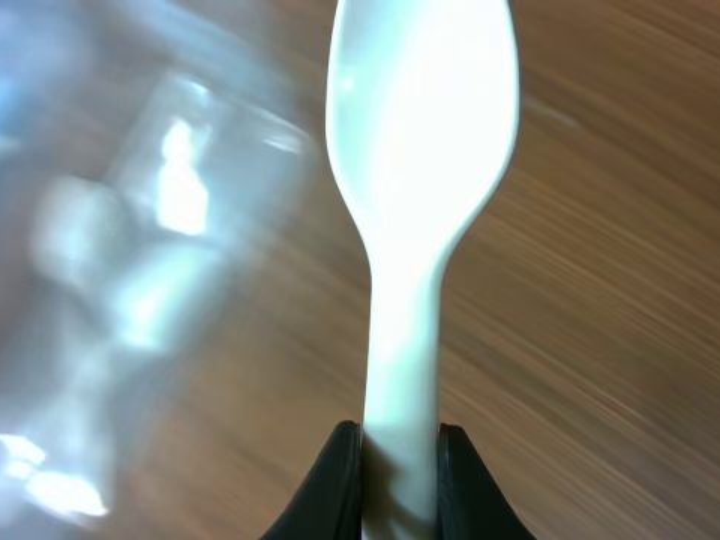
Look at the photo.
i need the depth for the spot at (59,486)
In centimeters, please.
roughly 26.2 cm
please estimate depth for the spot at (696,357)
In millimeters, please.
roughly 211 mm
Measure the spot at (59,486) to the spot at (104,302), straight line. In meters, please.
roughly 0.096 m
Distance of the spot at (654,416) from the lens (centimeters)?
roughly 21.1 cm
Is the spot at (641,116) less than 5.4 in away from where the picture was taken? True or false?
false
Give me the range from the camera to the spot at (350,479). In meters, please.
roughly 0.071 m
